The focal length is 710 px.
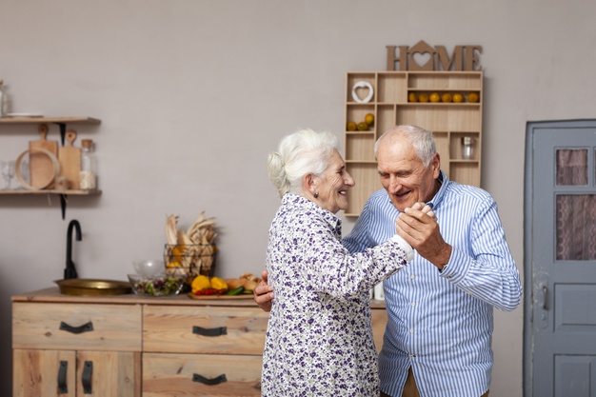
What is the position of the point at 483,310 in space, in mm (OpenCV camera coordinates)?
(594, 361, 2275)

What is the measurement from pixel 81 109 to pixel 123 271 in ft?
3.43

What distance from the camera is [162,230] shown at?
4.40 meters

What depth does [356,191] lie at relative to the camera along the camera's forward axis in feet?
13.9

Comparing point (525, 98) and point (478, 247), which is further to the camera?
point (525, 98)

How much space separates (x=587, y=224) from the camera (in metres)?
4.18

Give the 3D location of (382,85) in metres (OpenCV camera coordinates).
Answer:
(0.50, -0.68, 4.23)

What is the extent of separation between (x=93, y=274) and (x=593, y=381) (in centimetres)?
307

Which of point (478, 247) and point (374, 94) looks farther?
point (374, 94)

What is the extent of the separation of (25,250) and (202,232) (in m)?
1.21

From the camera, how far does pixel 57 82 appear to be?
4465 mm

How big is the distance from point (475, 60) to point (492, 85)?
18cm

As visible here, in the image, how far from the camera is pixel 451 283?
7.12ft

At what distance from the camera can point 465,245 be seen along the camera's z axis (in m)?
2.24

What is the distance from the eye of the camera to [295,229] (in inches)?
81.3

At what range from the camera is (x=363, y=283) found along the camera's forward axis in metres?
1.88

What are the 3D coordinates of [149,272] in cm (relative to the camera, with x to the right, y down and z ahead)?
(-86, 43, 409)

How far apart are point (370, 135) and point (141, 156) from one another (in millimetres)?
1425

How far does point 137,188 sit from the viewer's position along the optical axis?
4.41 metres

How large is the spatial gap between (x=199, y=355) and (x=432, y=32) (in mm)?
2303
